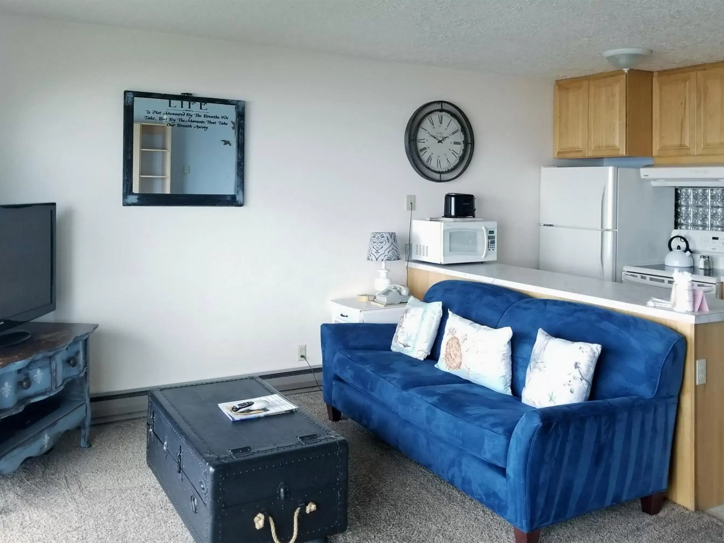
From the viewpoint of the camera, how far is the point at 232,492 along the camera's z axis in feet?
7.83

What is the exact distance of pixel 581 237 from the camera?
17.1ft

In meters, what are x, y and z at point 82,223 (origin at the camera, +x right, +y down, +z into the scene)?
(-1.64, -0.28, 3.93)

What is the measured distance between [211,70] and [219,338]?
1.71 meters

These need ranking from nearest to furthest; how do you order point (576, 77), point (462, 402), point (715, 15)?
point (462, 402)
point (715, 15)
point (576, 77)

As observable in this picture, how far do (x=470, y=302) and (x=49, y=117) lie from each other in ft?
8.58

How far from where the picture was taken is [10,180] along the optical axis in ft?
12.2

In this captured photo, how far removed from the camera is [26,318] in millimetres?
3393

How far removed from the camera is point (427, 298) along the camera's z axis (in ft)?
14.0

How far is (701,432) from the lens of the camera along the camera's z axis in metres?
2.88

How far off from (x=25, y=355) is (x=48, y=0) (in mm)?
1801

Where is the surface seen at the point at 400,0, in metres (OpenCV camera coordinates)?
(0.19, -1.35, 3.35)

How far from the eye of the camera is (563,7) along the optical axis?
3.40m

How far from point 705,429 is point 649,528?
50cm

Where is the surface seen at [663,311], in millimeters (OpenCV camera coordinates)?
(1312, 175, 2925)

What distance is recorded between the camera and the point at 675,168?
4855 mm

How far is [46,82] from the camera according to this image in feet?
12.4

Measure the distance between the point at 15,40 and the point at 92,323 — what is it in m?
1.64

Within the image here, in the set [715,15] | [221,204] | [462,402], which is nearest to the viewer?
[462,402]

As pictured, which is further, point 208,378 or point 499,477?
point 208,378

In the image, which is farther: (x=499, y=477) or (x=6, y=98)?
(x=6, y=98)

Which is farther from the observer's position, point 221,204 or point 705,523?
point 221,204

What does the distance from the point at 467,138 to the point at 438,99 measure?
0.39 metres
